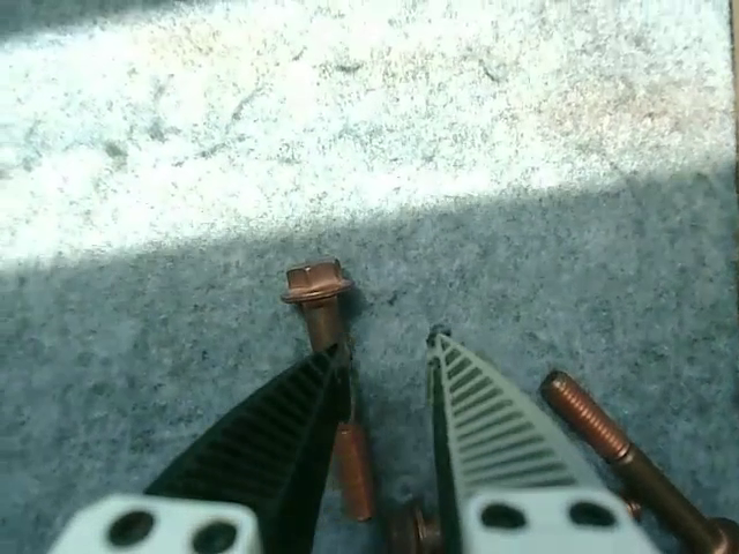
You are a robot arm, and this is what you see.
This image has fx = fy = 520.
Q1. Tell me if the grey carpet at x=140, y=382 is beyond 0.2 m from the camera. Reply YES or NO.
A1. NO

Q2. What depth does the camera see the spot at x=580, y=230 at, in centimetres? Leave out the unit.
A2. 15.9

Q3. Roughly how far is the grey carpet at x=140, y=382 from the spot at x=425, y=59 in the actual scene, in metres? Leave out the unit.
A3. 0.127

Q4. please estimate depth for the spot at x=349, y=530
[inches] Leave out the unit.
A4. 6.0

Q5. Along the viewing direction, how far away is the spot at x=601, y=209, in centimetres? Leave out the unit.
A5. 15.9

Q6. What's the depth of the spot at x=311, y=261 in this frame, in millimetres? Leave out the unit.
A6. 155

